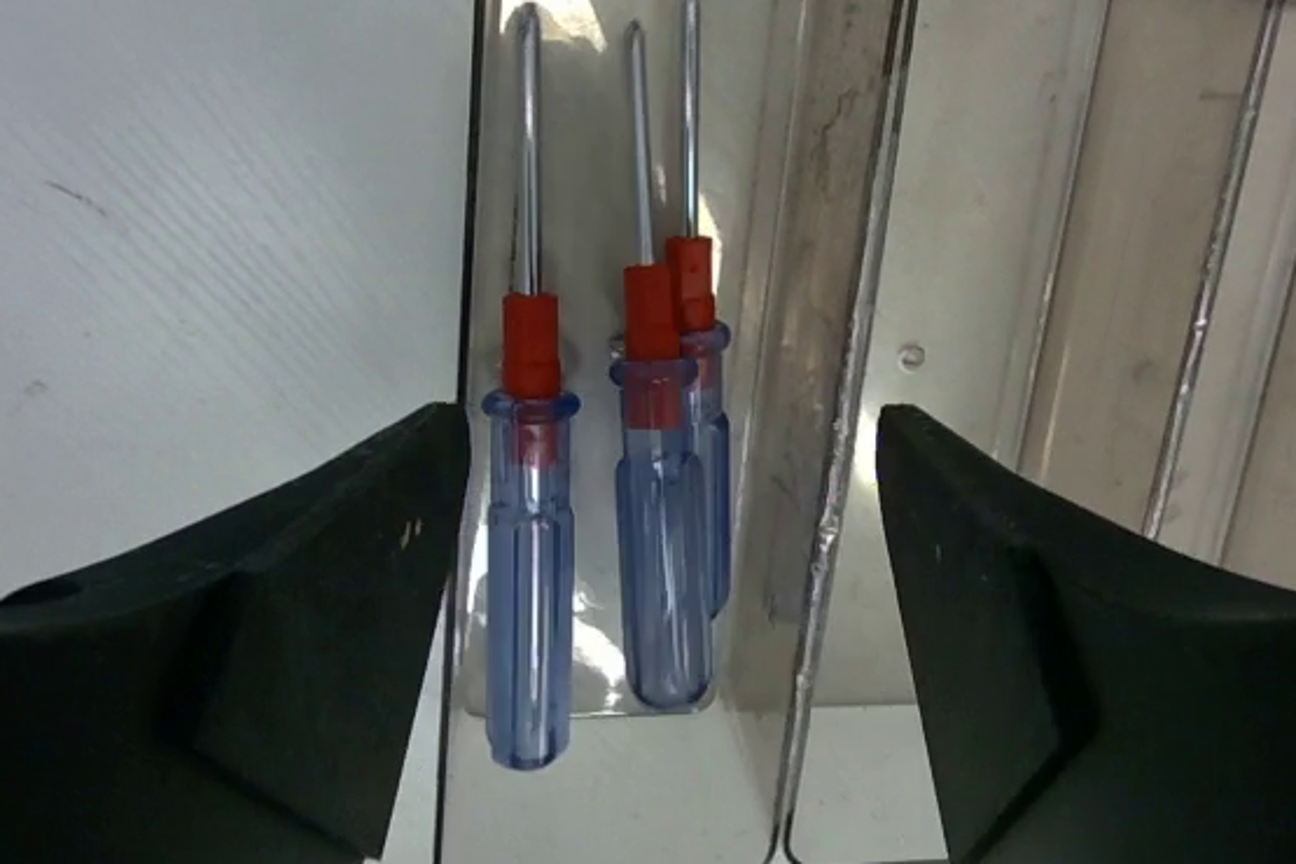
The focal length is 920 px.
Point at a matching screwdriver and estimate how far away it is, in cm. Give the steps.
Position in the image: (528, 612)
Edge pixels: (531, 5), (531, 769)
Size in the image = 769 - 5 = 764 px
Physical size ≈ 18.1 cm
Distance from the camera = focal length · physical size / size in the image = 920 · 18.1 / 764 = 21.8 cm
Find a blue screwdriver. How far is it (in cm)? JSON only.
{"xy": [690, 253], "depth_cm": 21.7}
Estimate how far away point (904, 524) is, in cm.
13.1
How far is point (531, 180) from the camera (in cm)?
21.9
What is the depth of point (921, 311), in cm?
24.9
